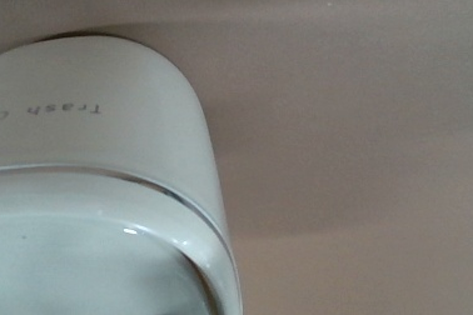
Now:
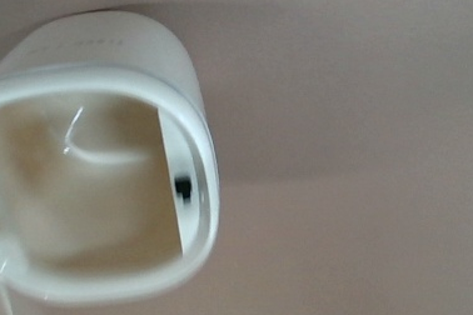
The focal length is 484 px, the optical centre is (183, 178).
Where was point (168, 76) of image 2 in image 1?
[169, 171]
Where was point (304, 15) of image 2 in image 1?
[351, 38]
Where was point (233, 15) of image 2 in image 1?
[256, 38]
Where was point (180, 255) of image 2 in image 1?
out of view
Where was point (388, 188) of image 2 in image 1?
[439, 240]
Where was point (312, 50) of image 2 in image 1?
[358, 82]
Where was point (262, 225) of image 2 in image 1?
[282, 281]
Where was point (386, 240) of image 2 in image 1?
[429, 296]
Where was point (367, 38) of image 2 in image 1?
[432, 66]
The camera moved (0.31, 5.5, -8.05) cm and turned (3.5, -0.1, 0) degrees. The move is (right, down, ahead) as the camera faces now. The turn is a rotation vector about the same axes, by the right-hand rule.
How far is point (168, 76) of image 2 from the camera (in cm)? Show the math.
Match in image 1: (169, 171)
Lens distortion: small
With the camera's turn undone = (169, 171) rotated by (-3.5, 0.1, 0) degrees = (170, 201)
Parallax in y = 201 - 76 = 125 px
Pixels from centre = 201 - 178 = 23 px
Depth = (focal length * move down - pixels from centre * move ahead) / parallax = (484 * 5.5 - 23 * (-8.05)) / 125 = (2662 - (-185.15)) / 125 = 2847.15 / 125 = 22.8 cm
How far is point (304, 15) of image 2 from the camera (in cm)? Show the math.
Match in image 1: (351, 38)
Lens distortion: small
With the camera's turn undone = (351, 38) rotated by (-3.5, 0.1, 0) degrees = (349, 69)
Parallax in y = 69 - 15 = 54 px
Pixels from centre = 69 - 178 = -109 px
Depth = (focal length * move down - pixels from centre * move ahead) / parallax = (484 * 5.5 - (-109) * (-8.05)) / 54 = (2662 - 877.45) / 54 = 1784.55 / 54 = 33.0 cm
